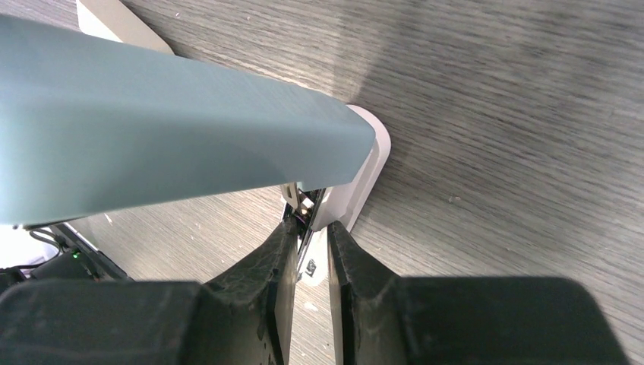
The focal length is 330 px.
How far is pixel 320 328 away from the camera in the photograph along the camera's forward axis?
0.222m

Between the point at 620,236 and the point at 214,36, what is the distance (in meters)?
0.175

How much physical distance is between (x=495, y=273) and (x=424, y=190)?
4.3 cm

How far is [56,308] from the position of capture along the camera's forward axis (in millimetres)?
32

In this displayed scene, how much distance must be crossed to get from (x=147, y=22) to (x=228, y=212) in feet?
0.392

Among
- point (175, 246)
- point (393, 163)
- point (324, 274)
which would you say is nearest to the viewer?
point (393, 163)

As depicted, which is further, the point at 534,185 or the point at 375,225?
the point at 375,225

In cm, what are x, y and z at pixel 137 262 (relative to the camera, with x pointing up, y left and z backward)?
(-8.9, 21.0, -38.1)

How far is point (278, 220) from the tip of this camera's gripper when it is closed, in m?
0.048

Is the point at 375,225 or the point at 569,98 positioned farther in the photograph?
the point at 375,225

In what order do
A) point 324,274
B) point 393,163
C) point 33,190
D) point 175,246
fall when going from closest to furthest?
point 33,190, point 393,163, point 324,274, point 175,246

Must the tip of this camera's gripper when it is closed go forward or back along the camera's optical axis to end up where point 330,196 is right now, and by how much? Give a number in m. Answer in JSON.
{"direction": "back", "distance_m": 0.019}

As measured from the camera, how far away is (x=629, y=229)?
98mm

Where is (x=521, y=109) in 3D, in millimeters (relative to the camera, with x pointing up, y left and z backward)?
(24, -62, -99)

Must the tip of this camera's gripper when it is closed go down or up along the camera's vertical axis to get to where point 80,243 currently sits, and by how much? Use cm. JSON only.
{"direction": "down", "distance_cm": 6.5}

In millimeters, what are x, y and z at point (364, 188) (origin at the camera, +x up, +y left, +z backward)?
(-1, -19, -137)

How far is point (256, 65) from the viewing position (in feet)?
0.489

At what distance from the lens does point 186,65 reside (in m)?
0.073

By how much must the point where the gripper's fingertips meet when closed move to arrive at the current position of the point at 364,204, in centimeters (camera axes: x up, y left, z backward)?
(1.0, -2.4, -0.1)

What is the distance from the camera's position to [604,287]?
109 millimetres

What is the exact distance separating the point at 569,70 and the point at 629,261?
6.4cm

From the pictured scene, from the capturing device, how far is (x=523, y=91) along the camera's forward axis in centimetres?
9.7

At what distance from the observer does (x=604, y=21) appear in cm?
8.1

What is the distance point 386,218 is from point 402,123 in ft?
0.148

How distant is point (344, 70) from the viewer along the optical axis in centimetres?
12.6

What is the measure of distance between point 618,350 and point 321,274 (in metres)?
0.152
